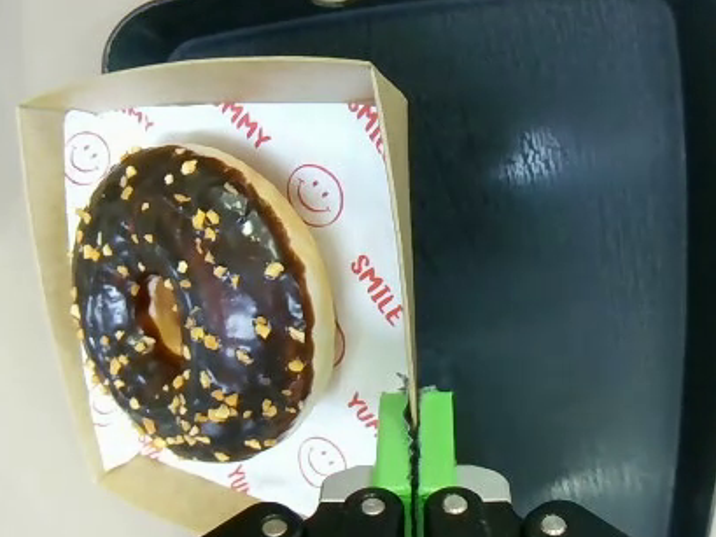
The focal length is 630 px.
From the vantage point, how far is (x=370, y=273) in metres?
0.16

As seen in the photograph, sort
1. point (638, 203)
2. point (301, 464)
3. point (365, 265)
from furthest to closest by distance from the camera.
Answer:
point (638, 203)
point (301, 464)
point (365, 265)

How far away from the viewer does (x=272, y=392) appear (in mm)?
154

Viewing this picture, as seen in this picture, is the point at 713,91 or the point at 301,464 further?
the point at 713,91

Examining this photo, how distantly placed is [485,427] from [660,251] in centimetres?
12.9

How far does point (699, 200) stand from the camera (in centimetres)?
26.8

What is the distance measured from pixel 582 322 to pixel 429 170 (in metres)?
0.11

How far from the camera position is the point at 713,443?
0.29m

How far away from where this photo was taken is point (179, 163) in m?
0.15

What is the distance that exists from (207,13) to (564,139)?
0.571 feet

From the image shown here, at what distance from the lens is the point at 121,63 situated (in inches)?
10.81

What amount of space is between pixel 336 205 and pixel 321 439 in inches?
2.68

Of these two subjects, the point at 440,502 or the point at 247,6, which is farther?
the point at 247,6

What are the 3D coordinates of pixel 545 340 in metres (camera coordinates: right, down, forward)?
(0.093, 0.036, 0.305)

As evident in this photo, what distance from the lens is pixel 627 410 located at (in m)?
0.31

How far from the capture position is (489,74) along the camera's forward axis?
27.2cm

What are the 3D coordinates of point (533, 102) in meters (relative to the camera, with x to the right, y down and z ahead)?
(0.079, -0.075, 0.273)

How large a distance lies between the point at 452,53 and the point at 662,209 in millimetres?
124

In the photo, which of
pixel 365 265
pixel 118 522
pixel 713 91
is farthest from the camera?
pixel 118 522

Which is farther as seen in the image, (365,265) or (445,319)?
(445,319)

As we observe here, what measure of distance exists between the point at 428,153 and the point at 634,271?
11.6 centimetres

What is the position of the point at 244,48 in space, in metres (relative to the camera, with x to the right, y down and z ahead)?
(-0.055, -0.104, 0.284)

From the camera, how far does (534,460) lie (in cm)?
32.6
